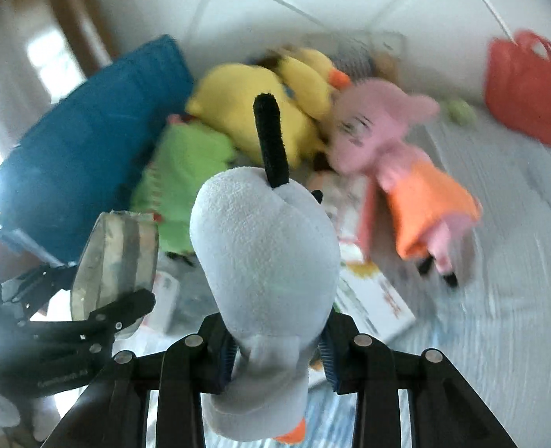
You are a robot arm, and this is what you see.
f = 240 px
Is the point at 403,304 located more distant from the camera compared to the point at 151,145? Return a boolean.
False
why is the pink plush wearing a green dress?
it's not green, it's orange
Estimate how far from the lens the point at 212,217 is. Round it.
About 3 inches
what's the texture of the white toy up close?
soft and fuzzy
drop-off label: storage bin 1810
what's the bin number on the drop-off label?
bin 1810
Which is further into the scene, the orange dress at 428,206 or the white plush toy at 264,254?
The orange dress
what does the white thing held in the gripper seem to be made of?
it looks like soft, fuzzy plush fabric.
